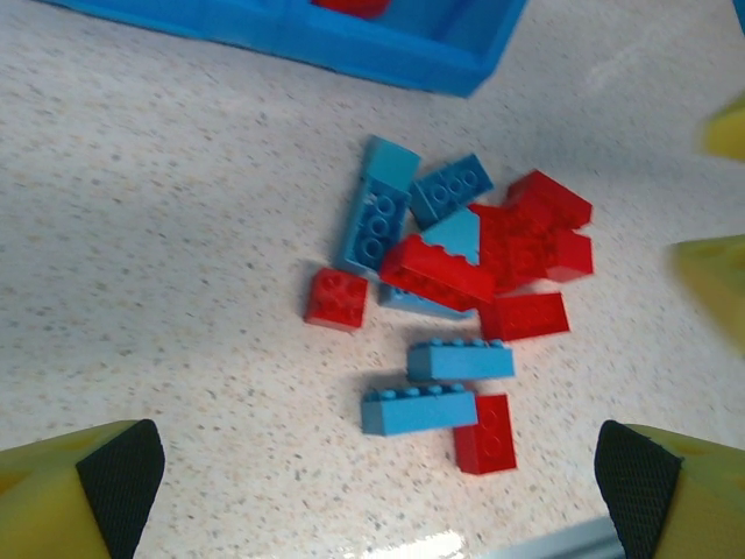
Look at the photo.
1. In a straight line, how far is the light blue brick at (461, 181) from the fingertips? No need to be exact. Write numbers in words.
twenty-seven centimetres
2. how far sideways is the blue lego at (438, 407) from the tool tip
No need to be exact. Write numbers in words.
four centimetres to the right
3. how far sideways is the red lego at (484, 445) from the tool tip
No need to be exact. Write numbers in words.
seven centimetres to the right
